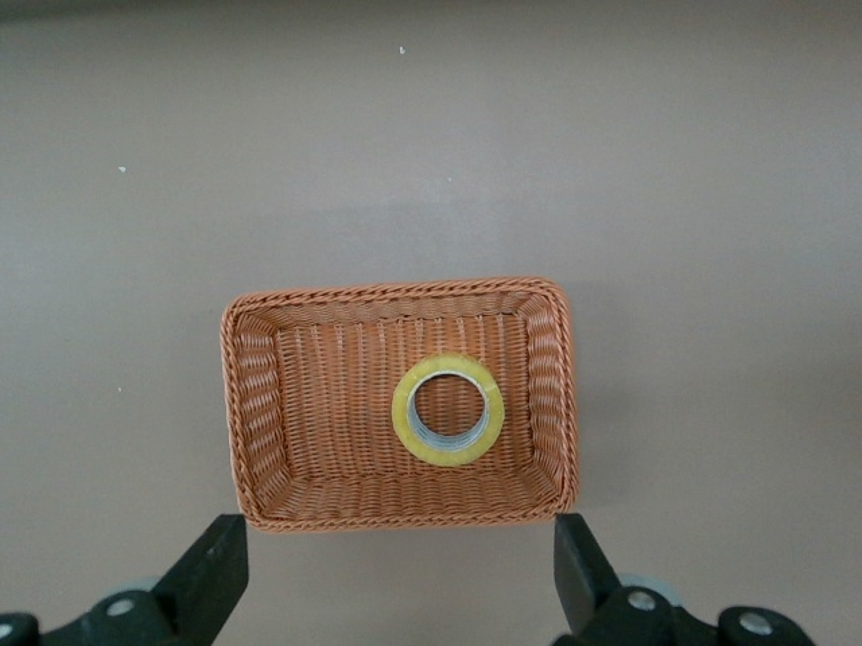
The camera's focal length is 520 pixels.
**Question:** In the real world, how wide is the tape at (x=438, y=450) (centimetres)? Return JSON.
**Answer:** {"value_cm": 11.1}

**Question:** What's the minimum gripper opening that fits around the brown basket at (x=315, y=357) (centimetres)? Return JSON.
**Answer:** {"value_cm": 23.8}

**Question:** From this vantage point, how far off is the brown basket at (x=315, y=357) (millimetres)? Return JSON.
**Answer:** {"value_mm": 567}

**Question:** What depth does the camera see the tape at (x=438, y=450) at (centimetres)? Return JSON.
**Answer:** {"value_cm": 51.8}

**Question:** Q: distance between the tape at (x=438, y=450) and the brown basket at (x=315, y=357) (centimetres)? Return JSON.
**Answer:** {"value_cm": 16.7}

